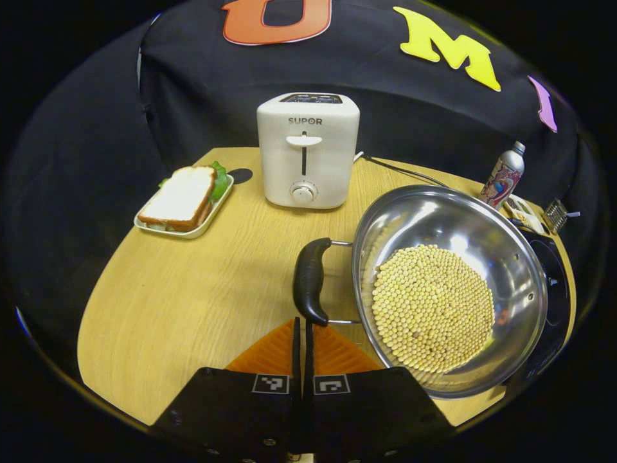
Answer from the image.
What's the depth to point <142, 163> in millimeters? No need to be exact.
The depth is 408 millimetres.
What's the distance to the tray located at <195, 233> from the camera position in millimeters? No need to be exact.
230 millimetres.
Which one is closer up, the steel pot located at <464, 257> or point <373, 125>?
The steel pot located at <464, 257> is nearer the lens.
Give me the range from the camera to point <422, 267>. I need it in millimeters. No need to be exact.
Point <422, 267> sits about 213 millimetres away.
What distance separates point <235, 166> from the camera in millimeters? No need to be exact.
368 millimetres or so.
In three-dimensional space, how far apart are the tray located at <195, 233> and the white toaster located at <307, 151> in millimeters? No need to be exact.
Estimated: 174 millimetres.
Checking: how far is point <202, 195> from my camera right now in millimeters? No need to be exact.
Around 247 millimetres.
